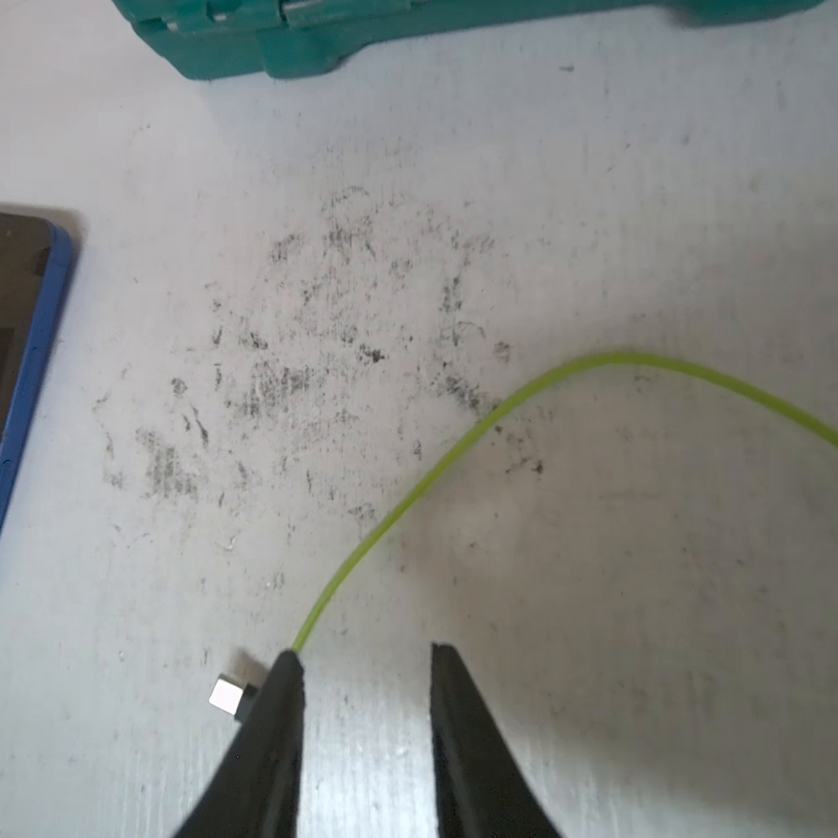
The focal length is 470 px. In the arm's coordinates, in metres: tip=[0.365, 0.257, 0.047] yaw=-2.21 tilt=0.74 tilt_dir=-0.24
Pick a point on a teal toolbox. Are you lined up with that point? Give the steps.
Teal toolbox: pixel (291, 39)
Spot straight below the gripper: (402, 636)
Gap right in the picture ≈ -0.028 m
Gap up in the picture ≈ 0.170 m
Picture right, in the arm's axes = (cos(yaw), sin(yaw)) = (cos(-2.21), sin(-2.21)) = (-0.597, -0.803)
Picture up, in the arm's axes = (-sin(yaw), cos(yaw)) = (0.803, -0.597)
Move = gap right · picture right + gap up · picture up = -0.028 · (-0.597, -0.803) + 0.170 · (0.803, -0.597) = (0.153, -0.079) m
Target = tip + move = (0.365, 0.257) + (0.153, -0.079) = (0.518, 0.178) m
Length of the move = √(0.153² + (-0.079)²) = 0.172 m
Lined up (within 0.02 m)? 0.172 ≥ 0.02, so no
